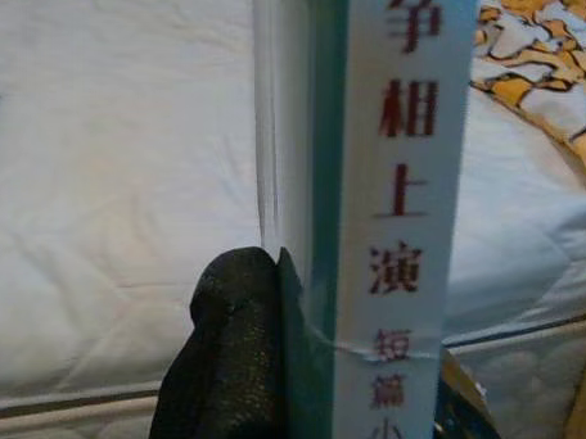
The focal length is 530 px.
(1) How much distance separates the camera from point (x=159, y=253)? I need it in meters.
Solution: 0.431 m
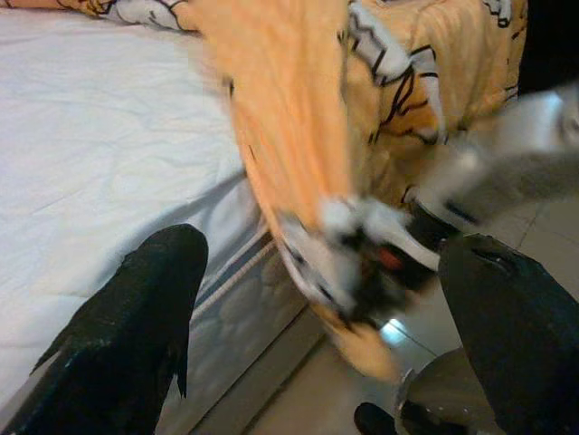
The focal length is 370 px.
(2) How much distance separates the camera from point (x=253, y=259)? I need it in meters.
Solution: 0.421 m
